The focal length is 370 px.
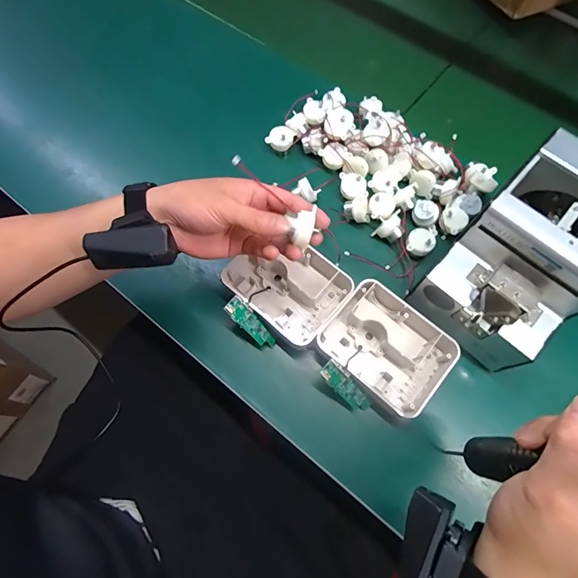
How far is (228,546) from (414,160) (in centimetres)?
52.4

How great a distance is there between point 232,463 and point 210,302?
0.213 meters

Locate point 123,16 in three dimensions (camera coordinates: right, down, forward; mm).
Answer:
(-308, -506, 685)

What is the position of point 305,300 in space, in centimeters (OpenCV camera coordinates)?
(1.9, 1.3, 43.2)

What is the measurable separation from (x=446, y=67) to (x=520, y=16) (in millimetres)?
162

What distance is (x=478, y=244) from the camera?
37.5cm

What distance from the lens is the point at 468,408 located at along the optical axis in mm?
403

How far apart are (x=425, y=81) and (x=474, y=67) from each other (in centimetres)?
10.8

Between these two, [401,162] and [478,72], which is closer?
[401,162]

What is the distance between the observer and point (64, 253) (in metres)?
0.331

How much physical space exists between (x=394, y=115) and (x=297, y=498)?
519 millimetres

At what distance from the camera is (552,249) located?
0.316 meters

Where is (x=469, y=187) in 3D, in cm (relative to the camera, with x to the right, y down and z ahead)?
(23.1, -13.0, 47.1)

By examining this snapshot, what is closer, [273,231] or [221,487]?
[273,231]

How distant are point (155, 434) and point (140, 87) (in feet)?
2.254

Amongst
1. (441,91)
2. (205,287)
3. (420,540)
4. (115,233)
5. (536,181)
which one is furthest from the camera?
(441,91)

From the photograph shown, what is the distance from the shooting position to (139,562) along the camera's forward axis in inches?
14.82

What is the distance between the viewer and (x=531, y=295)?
1.102ft

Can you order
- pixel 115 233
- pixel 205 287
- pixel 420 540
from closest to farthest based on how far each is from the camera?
1. pixel 420 540
2. pixel 115 233
3. pixel 205 287

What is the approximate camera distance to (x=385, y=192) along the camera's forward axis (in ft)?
1.548

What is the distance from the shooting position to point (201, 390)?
50.2cm

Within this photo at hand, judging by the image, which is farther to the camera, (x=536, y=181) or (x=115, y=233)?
(x=536, y=181)

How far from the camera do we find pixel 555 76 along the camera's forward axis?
69.4 centimetres
